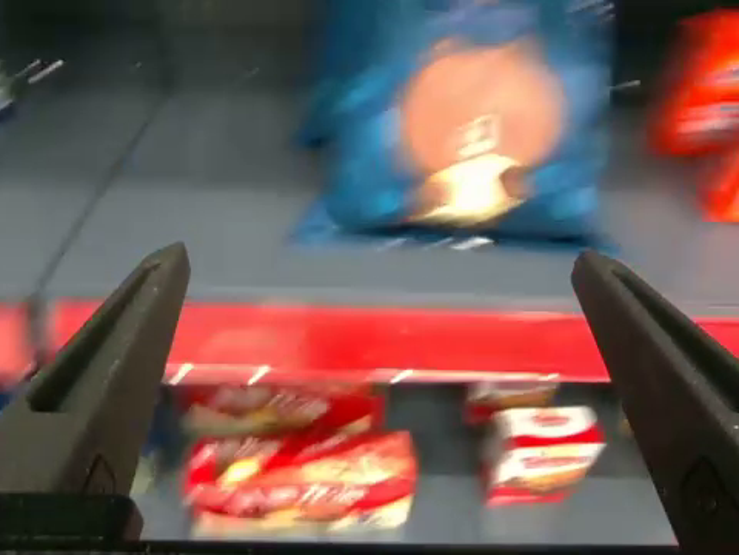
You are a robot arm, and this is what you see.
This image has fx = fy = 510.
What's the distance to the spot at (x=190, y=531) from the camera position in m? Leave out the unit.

0.542

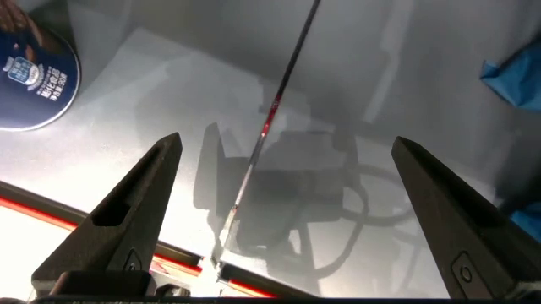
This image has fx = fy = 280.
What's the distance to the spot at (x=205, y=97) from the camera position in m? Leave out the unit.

0.196

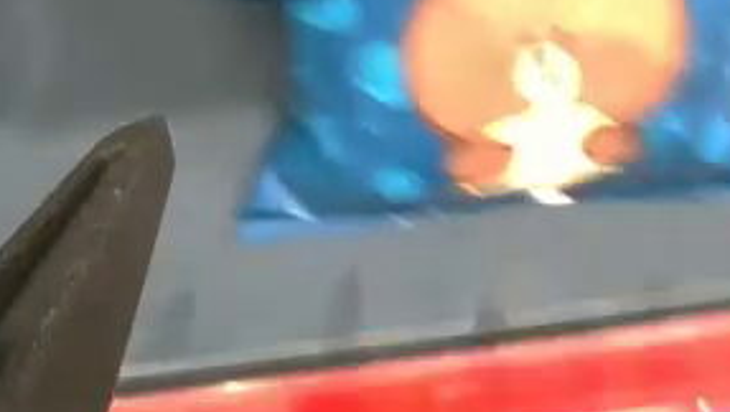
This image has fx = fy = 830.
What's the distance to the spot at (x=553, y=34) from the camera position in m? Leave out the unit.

0.244

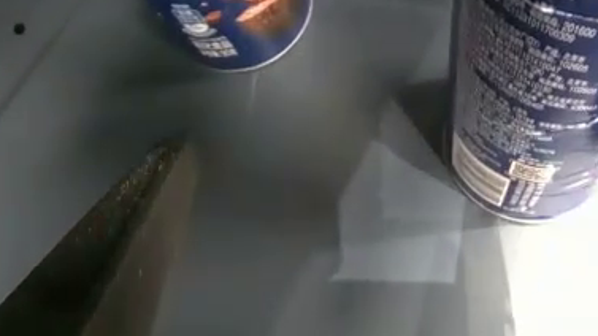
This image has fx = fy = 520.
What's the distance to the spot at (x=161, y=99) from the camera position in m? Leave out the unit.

0.234

